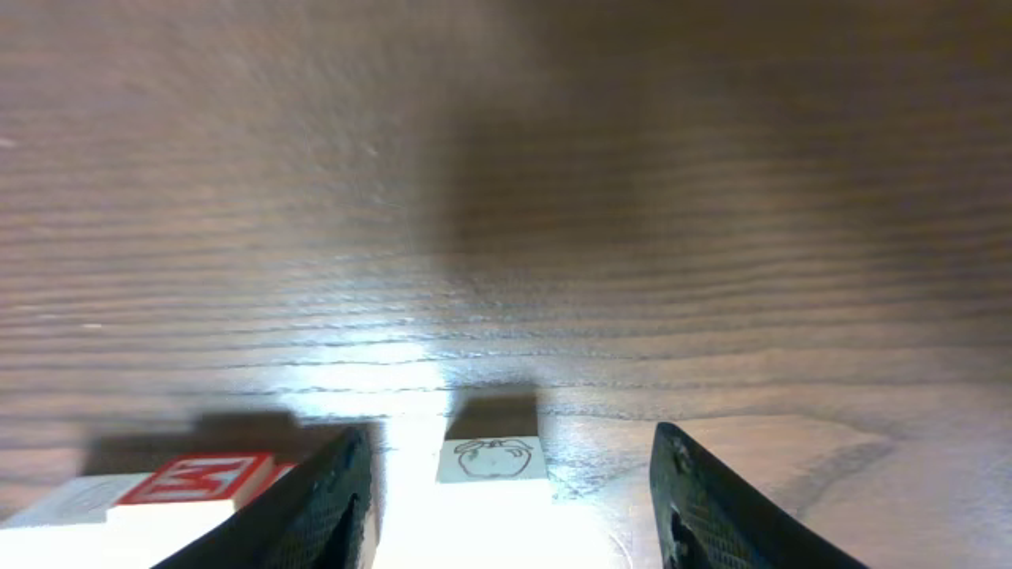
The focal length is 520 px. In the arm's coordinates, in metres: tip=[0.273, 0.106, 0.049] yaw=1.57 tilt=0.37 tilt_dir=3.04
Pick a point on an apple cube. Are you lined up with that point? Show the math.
Apple cube: pixel (494, 459)
Spot straight below the gripper: (493, 383)
Offset right in the image ≈ 0.000 m
Offset up in the image ≈ -0.019 m
Image right, in the arm's axes = (cos(yaw), sin(yaw)) = (cos(1.57), sin(1.57)) = (0.001, 1.000)
Image up, in the arm's axes = (-sin(yaw), cos(yaw)) = (-1.000, 0.001)
Move = offset right × image right + offset up × image up = 0.000 × (0.001, 1.000) + (-0.019) × (-1.000, 0.001) = (0.019, 0.000) m
Target = tip + move = (0.273, 0.106) + (0.019, 0.000) = (0.292, 0.106) m
Distance to move = √(0.019² + 0.000²) = 0.019 m
Lined up (within 0.02 m)? 0.019 < 0.02, so yes
